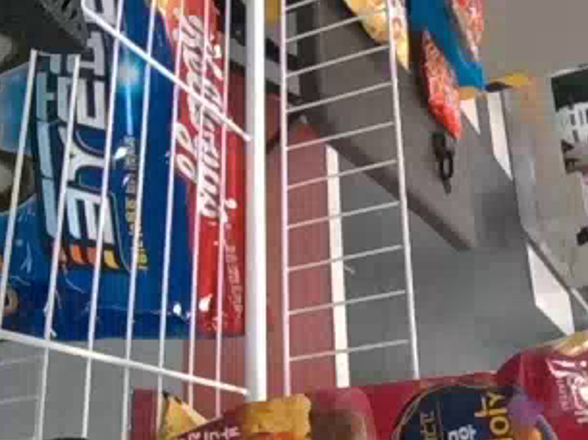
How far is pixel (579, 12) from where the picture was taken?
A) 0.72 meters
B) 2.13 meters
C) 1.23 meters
B
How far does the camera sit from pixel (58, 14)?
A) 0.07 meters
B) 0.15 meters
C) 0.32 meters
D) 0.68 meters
B
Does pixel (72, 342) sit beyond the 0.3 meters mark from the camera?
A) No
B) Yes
B
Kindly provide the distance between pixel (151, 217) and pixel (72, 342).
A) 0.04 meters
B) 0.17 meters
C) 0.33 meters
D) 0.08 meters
D
